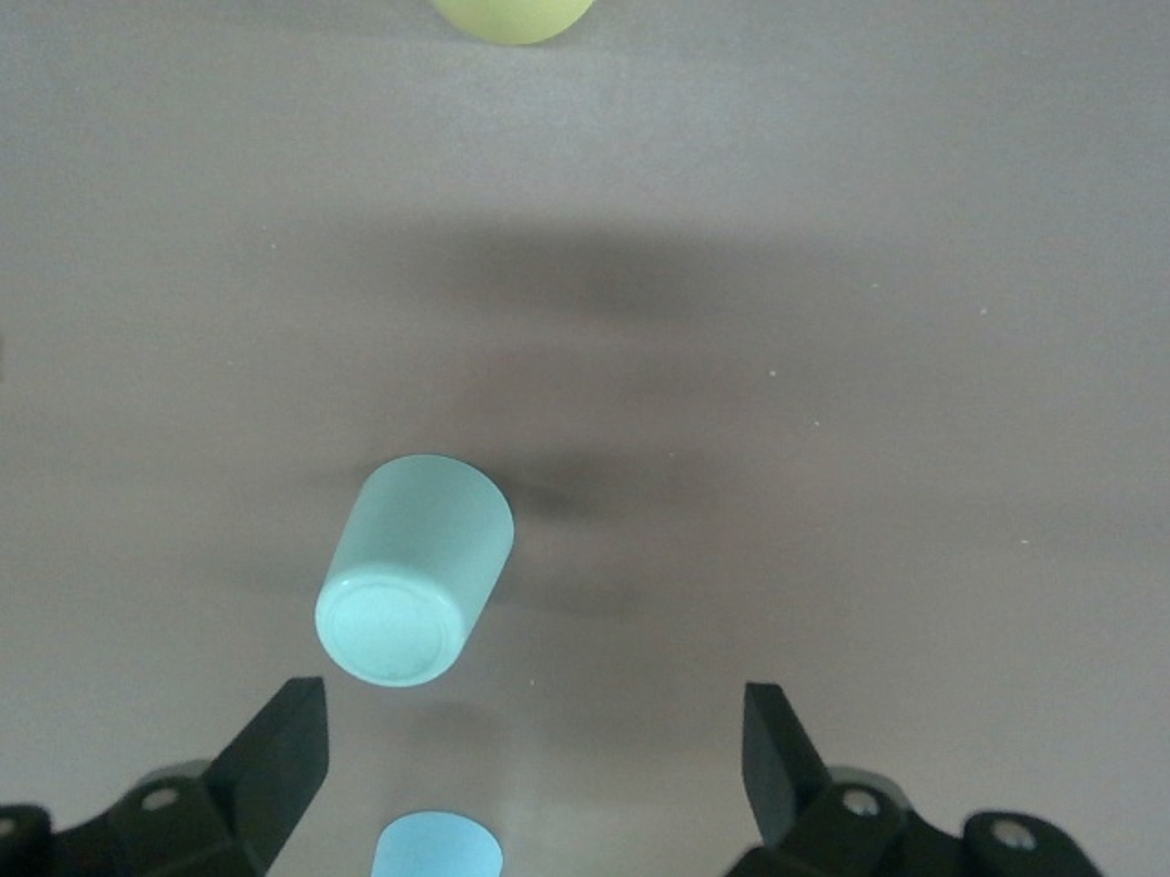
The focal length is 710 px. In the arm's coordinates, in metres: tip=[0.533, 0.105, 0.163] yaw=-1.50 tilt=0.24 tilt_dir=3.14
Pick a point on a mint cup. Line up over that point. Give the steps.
Mint cup: at (428, 534)
Going straight down, the gripper lands at: (567, 442)
Error right in the image: about -0.053 m
Error up in the image: about -0.016 m
Image right, in the arm's axes = (cos(yaw), sin(yaw)) = (cos(-1.50), sin(-1.50)) = (0.071, -0.997)
Image up, in the arm's axes = (-sin(yaw), cos(yaw)) = (0.997, 0.071)
Move = error right * image right + error up * image up = -0.053 * (0.071, -0.997) + (-0.016) * (0.997, 0.071) = (-0.020, 0.052) m
Target = tip + move = (0.533, 0.105) + (-0.020, 0.052) = (0.513, 0.157) m
Length of the move = sqrt((-0.020)^2 + 0.052^2) = 0.056 m
Already lined up (within 0.02 m)? 0.056 >= 0.02, so no
